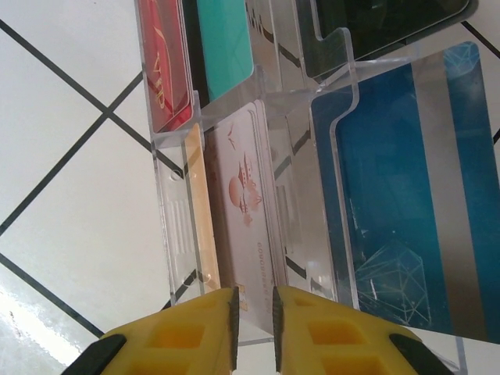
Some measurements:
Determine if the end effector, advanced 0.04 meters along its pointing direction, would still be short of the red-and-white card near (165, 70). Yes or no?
Yes

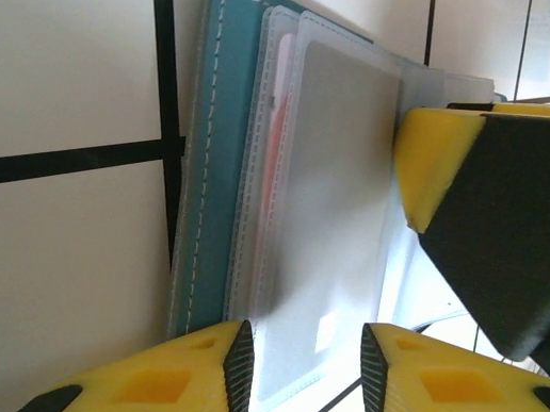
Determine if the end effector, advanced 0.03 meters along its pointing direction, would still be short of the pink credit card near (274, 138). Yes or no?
No

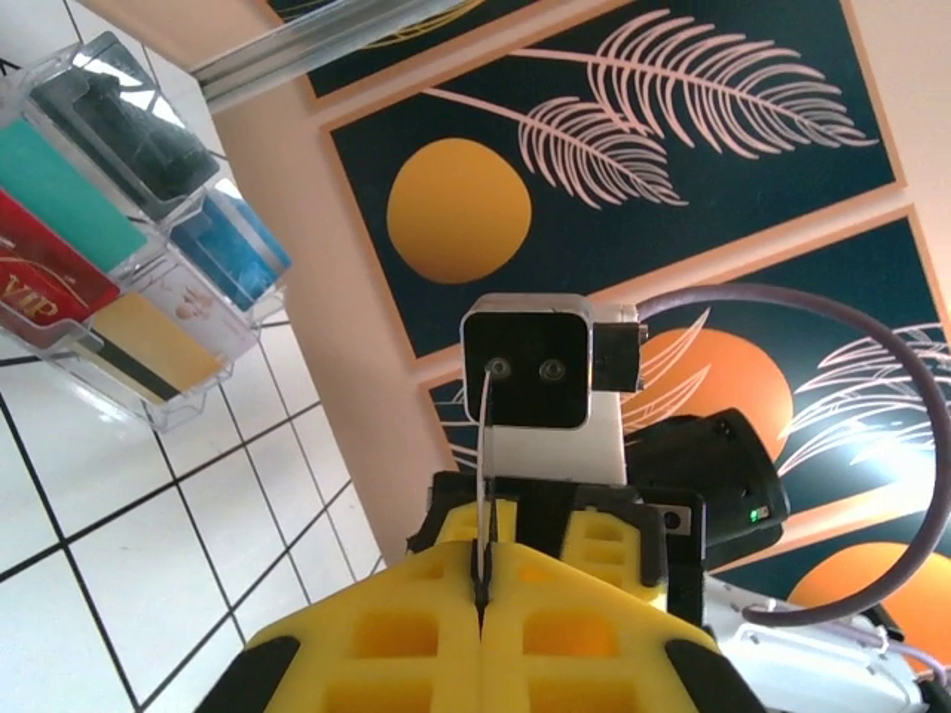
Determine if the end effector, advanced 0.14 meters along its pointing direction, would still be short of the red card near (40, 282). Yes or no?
Yes

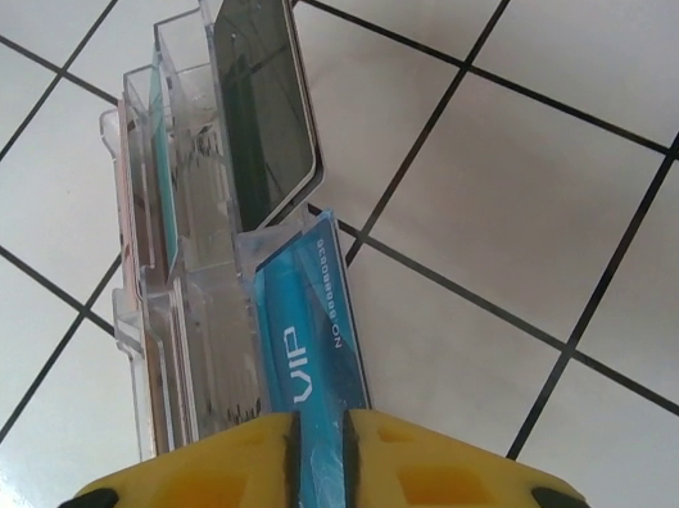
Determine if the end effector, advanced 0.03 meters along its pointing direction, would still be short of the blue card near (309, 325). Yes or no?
Yes

